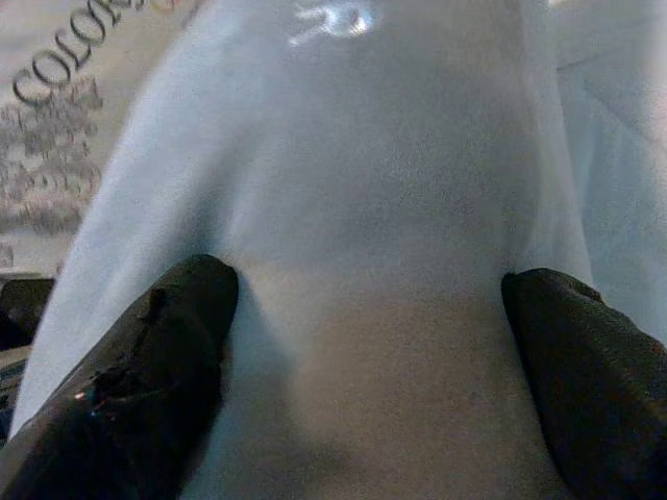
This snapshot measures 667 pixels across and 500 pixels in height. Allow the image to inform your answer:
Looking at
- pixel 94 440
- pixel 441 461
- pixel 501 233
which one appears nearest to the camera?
pixel 94 440

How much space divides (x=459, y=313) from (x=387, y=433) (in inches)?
1.15

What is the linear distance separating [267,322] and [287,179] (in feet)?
0.12

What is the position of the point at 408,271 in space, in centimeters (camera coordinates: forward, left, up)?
(9.3, -1.6, -0.5)

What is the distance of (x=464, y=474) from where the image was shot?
0.08 m

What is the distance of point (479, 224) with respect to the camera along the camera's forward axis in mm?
97

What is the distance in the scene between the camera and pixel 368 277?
3.69 inches

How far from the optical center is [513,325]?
93 millimetres

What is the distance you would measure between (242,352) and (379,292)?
33mm

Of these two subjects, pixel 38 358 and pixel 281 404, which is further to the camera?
pixel 38 358

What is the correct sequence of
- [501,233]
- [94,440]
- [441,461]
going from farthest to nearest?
[501,233]
[441,461]
[94,440]

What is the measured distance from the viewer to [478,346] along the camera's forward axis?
0.09 m

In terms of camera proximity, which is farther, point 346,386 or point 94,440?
point 346,386

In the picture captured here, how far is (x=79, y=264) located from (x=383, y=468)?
0.305 feet

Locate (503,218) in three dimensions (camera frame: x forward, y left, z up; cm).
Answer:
(9.9, -4.0, 0.7)

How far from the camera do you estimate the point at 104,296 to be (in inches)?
4.17

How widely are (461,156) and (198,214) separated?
0.07 metres

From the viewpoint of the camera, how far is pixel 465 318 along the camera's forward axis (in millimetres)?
91

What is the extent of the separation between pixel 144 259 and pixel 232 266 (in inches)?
0.92

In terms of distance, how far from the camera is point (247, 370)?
90 mm

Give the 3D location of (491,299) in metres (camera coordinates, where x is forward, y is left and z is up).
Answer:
(0.094, -0.035, -0.012)

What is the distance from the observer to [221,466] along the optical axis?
0.08 metres
